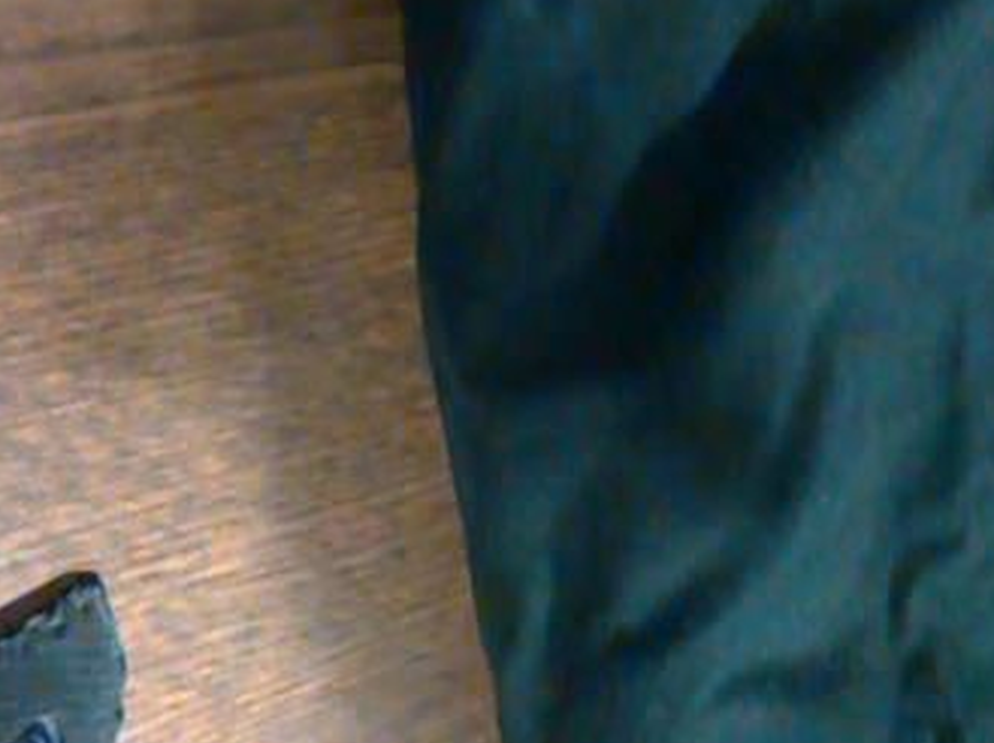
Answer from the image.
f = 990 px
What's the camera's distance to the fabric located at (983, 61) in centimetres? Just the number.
15.4
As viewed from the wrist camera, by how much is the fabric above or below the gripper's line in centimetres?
3.4 up
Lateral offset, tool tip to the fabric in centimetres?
6.1 to the right
